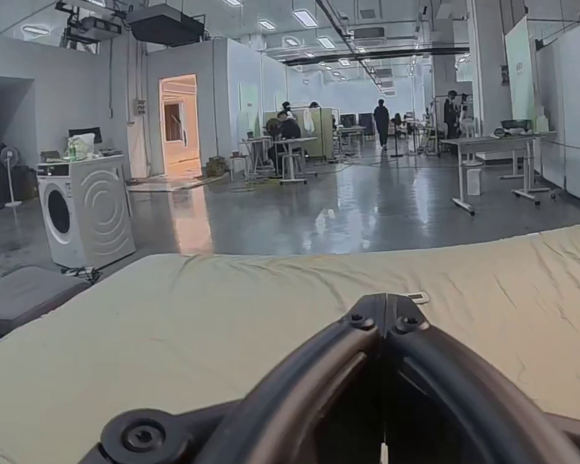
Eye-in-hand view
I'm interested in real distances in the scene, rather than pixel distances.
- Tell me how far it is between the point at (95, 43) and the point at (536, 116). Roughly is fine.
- 846 centimeters
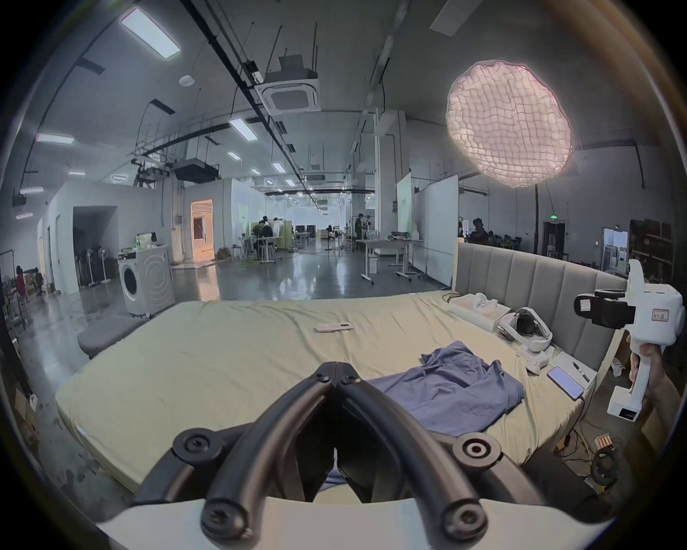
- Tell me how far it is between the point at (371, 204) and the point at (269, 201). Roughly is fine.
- 365 centimeters
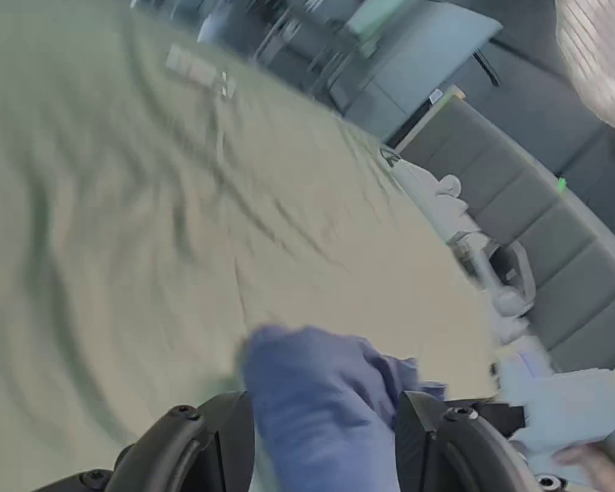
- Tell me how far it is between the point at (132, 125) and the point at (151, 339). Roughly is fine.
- 28 centimeters
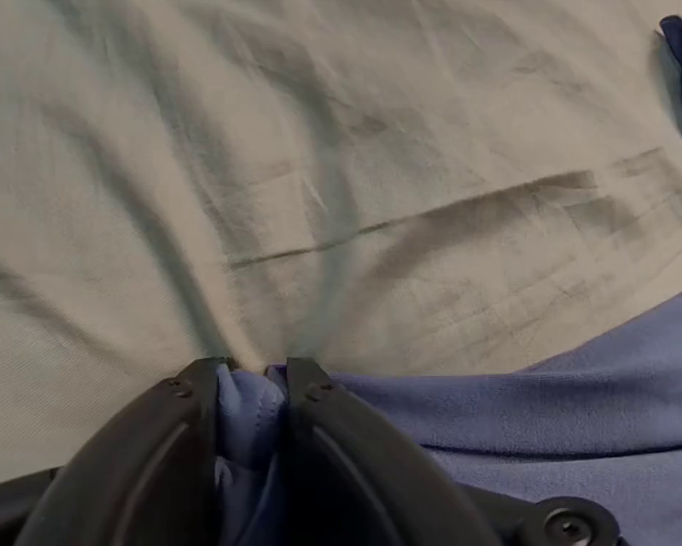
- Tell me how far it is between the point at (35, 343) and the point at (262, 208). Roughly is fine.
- 7 centimeters
